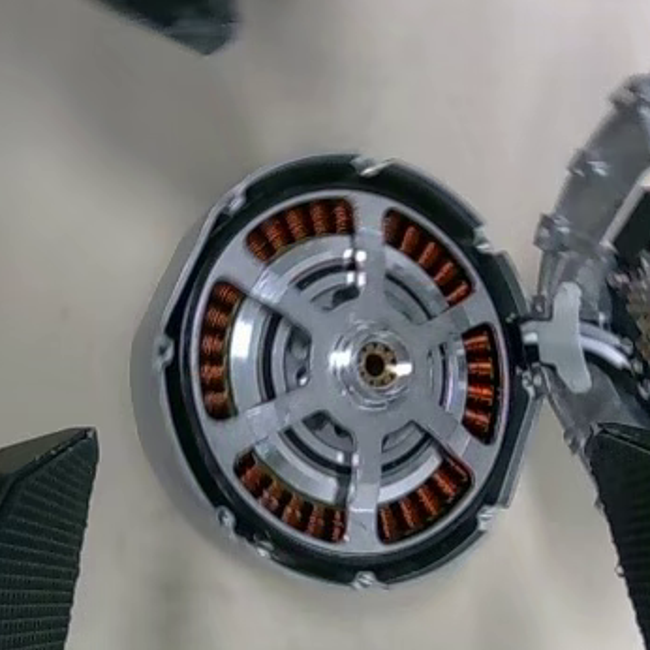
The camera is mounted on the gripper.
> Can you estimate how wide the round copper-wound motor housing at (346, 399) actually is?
9.6cm
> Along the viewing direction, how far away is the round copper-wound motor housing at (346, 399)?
16.5cm
